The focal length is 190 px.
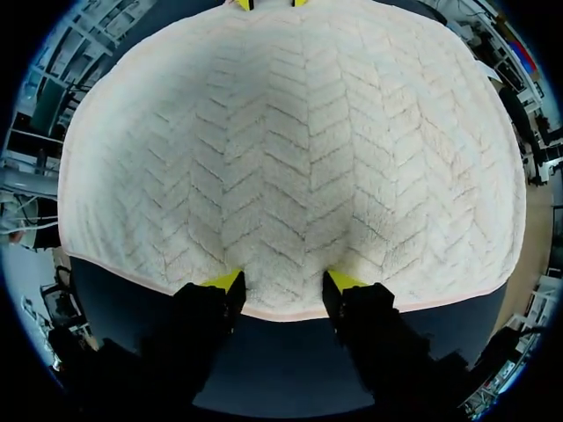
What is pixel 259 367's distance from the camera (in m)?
0.10

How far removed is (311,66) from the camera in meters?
0.10

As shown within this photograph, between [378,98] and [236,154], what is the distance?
101 millimetres

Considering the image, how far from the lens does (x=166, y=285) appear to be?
0.360 feet

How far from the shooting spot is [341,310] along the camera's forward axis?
0.243 ft

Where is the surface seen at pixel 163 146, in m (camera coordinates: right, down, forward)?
(-0.096, -0.049, 0.115)

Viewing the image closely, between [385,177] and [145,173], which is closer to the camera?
[385,177]

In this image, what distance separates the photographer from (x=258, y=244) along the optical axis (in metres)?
0.10

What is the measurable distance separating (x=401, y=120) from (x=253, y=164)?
0.10 m

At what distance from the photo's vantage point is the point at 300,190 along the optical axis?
0.330ft

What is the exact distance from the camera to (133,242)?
0.380 feet

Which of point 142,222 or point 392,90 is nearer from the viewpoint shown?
point 392,90

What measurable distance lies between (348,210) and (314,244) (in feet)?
0.09

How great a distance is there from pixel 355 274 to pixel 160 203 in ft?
0.45

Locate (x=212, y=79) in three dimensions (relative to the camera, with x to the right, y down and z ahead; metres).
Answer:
(-0.059, -0.104, 0.113)

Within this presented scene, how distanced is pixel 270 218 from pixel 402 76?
145 mm

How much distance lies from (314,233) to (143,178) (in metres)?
0.14

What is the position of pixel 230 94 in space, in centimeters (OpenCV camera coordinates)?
(-3.9, -8.2, 10.9)

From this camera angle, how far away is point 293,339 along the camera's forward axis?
100 mm

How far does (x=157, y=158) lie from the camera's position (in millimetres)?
116

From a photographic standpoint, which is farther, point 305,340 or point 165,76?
point 165,76
